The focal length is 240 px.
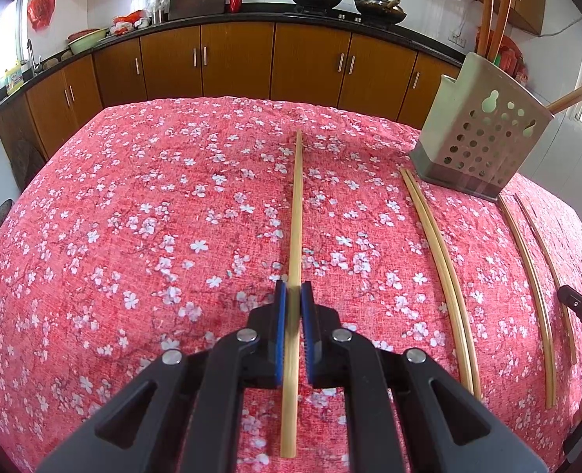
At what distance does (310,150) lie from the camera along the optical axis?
217 millimetres

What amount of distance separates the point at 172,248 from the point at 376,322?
12.8 centimetres

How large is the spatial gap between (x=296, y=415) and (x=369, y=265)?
0.321 ft

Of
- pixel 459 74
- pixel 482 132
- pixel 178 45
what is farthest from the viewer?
pixel 178 45

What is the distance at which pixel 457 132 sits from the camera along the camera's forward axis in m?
0.164

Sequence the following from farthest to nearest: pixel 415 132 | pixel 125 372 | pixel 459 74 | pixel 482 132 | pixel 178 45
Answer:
1. pixel 178 45
2. pixel 415 132
3. pixel 482 132
4. pixel 459 74
5. pixel 125 372

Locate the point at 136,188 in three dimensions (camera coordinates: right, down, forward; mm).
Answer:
(-127, -39, 166)

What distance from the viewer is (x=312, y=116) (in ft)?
0.868

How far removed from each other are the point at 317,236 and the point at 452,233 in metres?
0.121

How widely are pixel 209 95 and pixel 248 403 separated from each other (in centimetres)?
139.1

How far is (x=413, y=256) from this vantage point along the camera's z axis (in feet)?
0.503

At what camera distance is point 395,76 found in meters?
0.990

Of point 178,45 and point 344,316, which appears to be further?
point 178,45

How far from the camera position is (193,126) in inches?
9.04

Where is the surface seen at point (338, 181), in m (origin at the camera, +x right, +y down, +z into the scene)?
(0.039, -0.045, 0.193)

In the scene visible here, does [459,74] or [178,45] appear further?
[178,45]

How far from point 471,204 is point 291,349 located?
0.235m

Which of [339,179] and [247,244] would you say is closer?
[247,244]

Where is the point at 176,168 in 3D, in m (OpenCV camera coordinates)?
(-0.099, -0.058, 0.184)

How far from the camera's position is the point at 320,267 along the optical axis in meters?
0.141

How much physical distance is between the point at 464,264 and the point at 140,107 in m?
0.426

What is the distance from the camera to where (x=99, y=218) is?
0.468ft

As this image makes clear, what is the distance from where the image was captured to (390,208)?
0.181 metres
